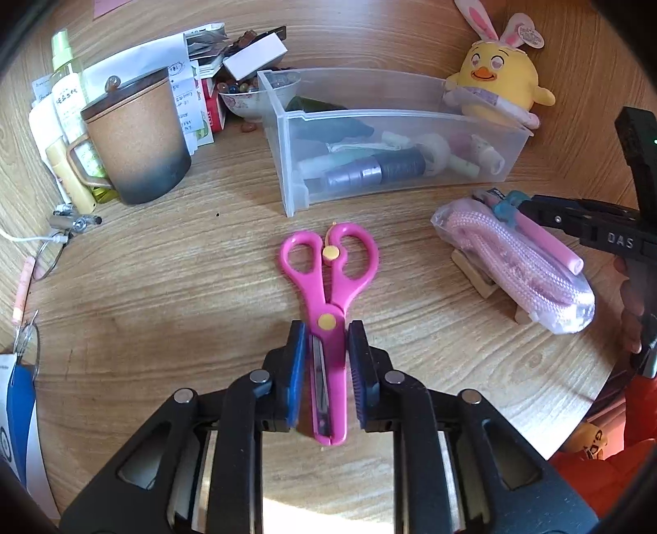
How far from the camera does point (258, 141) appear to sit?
25.1 centimetres

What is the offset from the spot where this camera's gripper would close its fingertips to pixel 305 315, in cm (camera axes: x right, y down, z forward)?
(-1.2, -0.8, 0.5)

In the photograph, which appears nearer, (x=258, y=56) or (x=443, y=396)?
(x=443, y=396)

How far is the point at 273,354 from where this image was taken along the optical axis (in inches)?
3.66

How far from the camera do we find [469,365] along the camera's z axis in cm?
11.8

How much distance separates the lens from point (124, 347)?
114 millimetres

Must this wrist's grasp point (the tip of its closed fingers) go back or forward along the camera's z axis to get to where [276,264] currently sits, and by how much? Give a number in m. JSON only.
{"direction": "forward", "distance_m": 0.025}

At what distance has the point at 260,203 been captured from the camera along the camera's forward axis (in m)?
0.188

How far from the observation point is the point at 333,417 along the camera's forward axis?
100mm

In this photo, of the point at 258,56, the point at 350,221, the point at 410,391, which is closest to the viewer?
the point at 410,391

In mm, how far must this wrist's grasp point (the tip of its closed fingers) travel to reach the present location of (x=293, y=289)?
32

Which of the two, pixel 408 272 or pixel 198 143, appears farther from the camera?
pixel 198 143

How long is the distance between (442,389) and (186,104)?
1.104ft

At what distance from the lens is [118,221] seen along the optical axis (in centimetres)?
17.8

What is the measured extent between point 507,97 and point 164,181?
1.487 feet

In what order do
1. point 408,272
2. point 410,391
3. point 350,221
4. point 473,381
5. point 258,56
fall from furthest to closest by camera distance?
point 258,56 > point 350,221 > point 408,272 > point 473,381 > point 410,391

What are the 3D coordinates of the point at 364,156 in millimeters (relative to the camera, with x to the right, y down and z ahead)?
(25, -75, 161)

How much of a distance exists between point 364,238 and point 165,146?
7.30 inches

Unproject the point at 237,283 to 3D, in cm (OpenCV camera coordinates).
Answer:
(-5.5, 1.1, 14.6)

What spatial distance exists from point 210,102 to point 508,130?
30.8 centimetres

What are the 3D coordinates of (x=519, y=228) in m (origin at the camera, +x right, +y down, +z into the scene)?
(0.127, -0.025, 0.131)

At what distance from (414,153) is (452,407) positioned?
17.0cm

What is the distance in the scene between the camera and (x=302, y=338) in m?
0.100

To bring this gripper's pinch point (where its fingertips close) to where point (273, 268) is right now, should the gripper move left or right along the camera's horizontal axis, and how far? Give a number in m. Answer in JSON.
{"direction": "left", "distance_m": 0.033}

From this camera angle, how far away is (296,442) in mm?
96

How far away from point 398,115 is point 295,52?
270 millimetres

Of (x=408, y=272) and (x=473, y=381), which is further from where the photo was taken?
(x=408, y=272)
